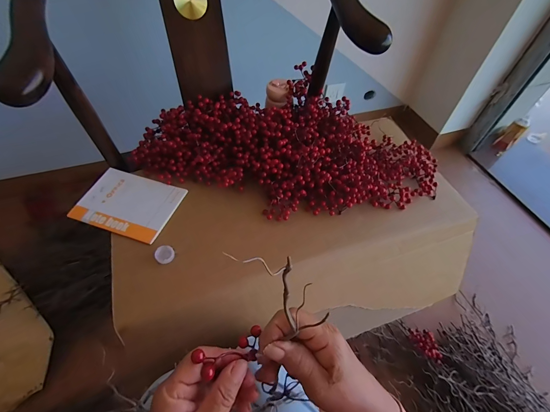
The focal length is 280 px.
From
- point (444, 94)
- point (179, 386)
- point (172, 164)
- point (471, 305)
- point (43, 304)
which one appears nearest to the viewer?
point (179, 386)

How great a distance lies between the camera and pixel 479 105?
1.154 metres

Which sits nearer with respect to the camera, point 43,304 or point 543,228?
point 43,304

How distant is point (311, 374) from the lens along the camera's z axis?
23.3cm

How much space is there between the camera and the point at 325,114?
634 millimetres

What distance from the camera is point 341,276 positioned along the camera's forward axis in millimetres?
584

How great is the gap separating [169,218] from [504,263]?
1279 millimetres

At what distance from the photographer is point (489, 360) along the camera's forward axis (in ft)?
2.376

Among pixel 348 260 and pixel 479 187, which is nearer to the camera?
pixel 348 260

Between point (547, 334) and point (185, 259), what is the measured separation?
1.332 metres

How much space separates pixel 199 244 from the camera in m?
0.539

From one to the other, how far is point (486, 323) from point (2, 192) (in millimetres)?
1778

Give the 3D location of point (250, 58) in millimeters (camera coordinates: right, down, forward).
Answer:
(-87, -534, 1002)

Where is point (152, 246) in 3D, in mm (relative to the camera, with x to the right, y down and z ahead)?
(-230, 75, 520)

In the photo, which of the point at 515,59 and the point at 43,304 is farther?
the point at 515,59

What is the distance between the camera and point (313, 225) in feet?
1.881

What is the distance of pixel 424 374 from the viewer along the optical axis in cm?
72.1

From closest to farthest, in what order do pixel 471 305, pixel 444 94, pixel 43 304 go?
1. pixel 43 304
2. pixel 471 305
3. pixel 444 94

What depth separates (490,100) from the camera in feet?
3.752

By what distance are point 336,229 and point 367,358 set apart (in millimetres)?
448

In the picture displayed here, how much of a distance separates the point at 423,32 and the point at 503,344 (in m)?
1.189

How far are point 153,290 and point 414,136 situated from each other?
1349 millimetres

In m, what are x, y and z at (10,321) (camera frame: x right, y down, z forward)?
(-0.706, 0.308, 0.739)
